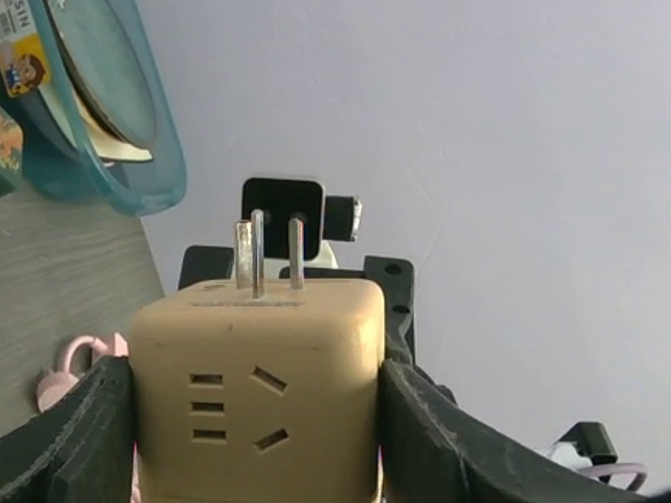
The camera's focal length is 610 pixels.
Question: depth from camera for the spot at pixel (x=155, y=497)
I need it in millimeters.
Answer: around 129 millimeters

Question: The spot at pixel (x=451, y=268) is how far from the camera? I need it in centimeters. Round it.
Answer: around 78 centimeters

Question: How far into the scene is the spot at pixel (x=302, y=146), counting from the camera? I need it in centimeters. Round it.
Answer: around 78 centimeters

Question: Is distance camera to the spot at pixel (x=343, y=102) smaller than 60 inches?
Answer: yes

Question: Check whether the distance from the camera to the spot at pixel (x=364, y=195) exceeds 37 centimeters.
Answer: yes

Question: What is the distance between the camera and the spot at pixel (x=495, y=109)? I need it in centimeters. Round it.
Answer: around 76 centimeters

